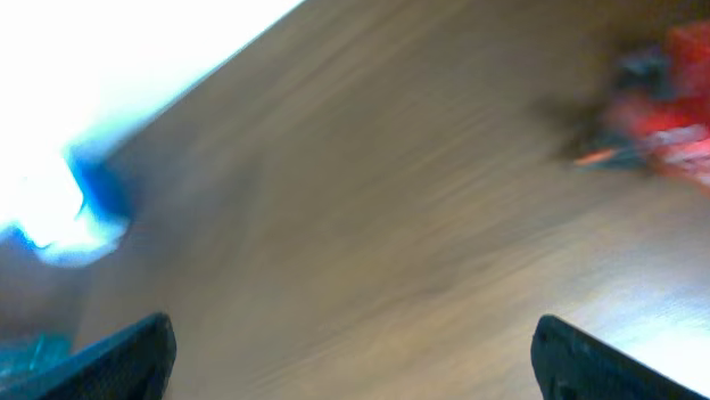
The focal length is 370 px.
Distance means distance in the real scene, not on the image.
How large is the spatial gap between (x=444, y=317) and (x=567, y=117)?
252 mm

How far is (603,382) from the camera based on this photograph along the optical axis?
7.0 centimetres

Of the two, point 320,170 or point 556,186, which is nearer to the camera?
point 556,186

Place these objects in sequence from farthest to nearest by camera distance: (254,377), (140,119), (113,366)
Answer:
1. (140,119)
2. (254,377)
3. (113,366)

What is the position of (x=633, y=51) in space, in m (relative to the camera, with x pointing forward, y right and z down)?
(0.383, 0.290, -0.154)

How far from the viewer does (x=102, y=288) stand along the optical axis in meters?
0.545

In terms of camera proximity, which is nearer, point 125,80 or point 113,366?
point 113,366

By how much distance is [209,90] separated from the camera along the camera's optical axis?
0.532 meters

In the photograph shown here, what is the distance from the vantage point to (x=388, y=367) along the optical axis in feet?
1.358

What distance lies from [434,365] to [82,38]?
0.523 meters

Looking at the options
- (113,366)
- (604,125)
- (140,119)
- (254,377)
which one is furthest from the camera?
(140,119)

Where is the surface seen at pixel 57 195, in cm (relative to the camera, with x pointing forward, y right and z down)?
(49.0, -40.3, -0.6)

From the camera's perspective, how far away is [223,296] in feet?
1.591

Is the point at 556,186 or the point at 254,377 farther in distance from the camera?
the point at 254,377

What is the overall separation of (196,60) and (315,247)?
305 mm

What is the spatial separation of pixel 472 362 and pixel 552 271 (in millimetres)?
126

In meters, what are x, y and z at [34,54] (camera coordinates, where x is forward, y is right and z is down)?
(0.386, -0.341, -0.155)

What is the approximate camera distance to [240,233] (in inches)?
19.26

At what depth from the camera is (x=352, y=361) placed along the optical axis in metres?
0.426

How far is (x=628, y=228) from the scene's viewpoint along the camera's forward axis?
366 mm

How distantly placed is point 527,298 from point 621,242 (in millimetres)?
106

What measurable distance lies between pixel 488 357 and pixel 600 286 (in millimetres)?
132

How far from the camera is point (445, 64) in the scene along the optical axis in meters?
0.439
